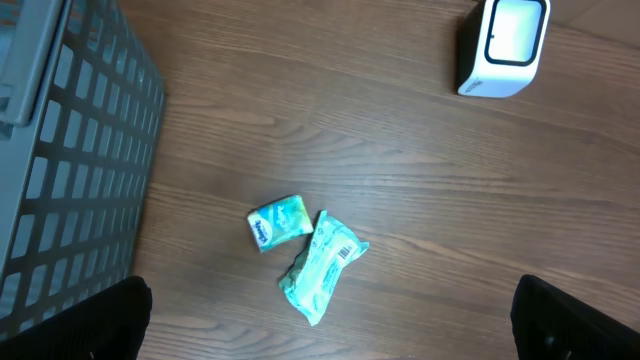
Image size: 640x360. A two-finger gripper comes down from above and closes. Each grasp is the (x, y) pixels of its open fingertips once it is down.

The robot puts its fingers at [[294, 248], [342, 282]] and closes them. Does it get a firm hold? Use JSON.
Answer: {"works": true}

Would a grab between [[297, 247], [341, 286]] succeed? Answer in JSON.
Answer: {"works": true}

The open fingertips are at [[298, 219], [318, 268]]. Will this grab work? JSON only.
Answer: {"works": false, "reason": "finger_hits_object"}

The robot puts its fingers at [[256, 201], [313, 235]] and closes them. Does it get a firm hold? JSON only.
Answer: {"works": false, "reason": "blocked"}

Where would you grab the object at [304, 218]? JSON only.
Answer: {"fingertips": [[270, 196], [290, 245]]}

